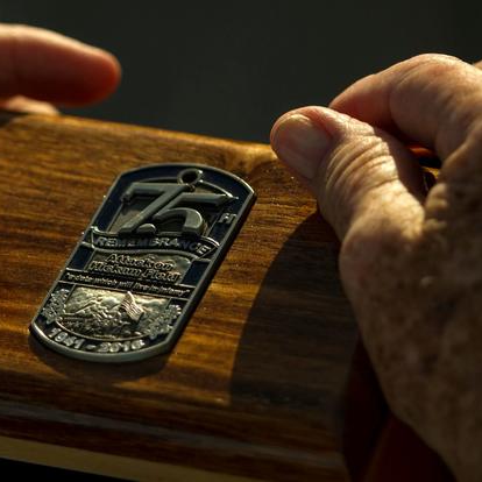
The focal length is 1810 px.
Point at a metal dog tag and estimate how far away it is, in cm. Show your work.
Pixel: (142, 262)
Edge pixels: (63, 353), (224, 171)
Size in the image = √((224 − 63)² + (353 − 171)²) = 243 px
Real size ≈ 4.8 cm
Distance from the camera = focal length × real size / size in the image = 1810 × 4.8 / 243 = 35.8 cm
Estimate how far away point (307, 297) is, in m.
0.344
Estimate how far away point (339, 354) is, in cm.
33.2
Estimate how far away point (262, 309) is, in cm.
34.5
